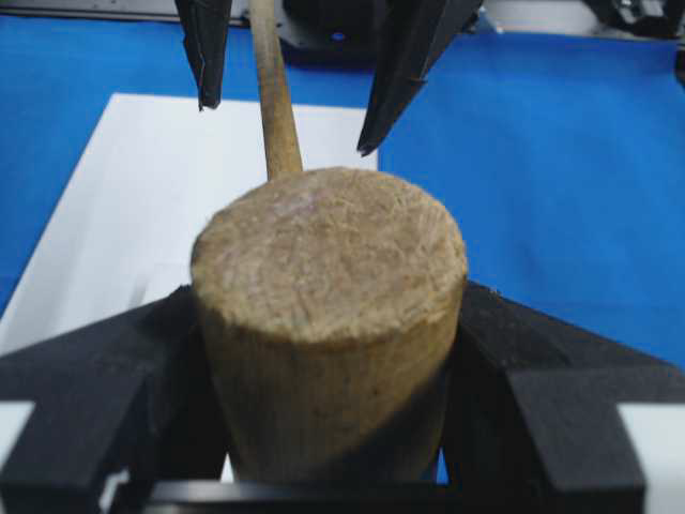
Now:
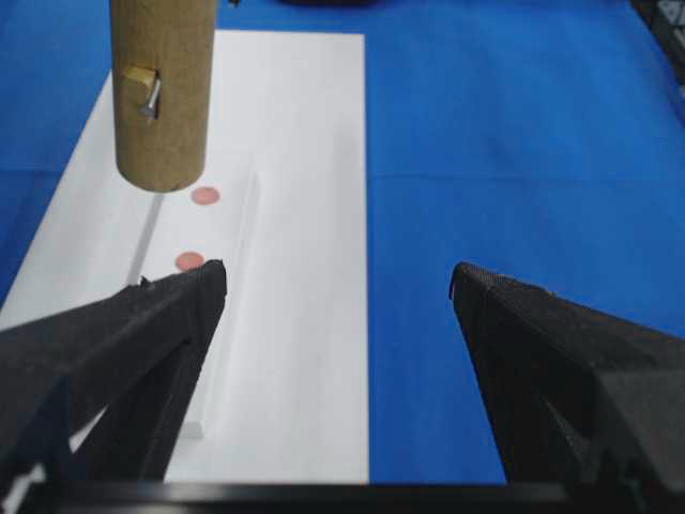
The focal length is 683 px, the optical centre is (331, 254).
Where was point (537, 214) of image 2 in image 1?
hidden
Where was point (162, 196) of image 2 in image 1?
hidden
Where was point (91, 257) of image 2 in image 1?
hidden
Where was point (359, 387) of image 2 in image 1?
out of view
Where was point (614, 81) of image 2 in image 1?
[663, 166]
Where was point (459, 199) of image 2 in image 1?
hidden
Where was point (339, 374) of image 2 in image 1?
out of view
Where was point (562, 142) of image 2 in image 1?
[608, 246]
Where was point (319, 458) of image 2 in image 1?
out of view
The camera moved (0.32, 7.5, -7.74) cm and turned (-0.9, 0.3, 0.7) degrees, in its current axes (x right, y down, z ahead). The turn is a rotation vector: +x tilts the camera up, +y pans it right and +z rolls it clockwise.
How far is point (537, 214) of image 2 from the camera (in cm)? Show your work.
Match in image 1: hidden, so can't triangulate
Depth by eye ≈ 49.2 cm
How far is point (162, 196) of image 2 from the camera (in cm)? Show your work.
Match in image 1: hidden, so can't triangulate
Depth by eye ≈ 49.2 cm
